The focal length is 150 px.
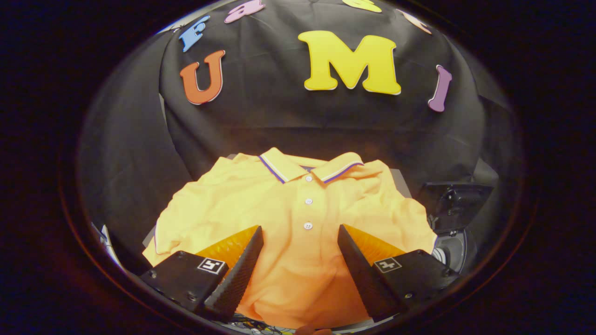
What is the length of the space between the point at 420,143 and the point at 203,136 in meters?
1.11

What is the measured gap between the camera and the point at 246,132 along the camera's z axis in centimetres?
62.5

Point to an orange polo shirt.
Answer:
[284, 204]

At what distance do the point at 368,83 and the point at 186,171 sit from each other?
3.582 feet

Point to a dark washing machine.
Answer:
(454, 204)

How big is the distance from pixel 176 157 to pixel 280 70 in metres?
0.79

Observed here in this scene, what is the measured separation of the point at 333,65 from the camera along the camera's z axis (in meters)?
0.39

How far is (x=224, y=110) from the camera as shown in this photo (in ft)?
1.85

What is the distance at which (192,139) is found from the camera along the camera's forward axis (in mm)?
667

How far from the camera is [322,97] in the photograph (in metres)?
0.49

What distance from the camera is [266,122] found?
1.918ft

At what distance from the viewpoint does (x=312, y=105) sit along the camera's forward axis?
0.52 m

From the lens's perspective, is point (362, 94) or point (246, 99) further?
point (246, 99)

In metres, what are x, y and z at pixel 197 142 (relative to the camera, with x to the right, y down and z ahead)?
(-0.587, -0.174, 0.678)

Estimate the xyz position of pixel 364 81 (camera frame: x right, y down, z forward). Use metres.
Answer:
(0.227, -0.365, 0.415)

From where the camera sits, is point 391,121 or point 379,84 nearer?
point 379,84

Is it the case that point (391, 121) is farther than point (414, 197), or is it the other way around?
point (414, 197)

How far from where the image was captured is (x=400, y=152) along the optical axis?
602 mm

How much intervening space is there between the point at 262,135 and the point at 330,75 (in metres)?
0.40
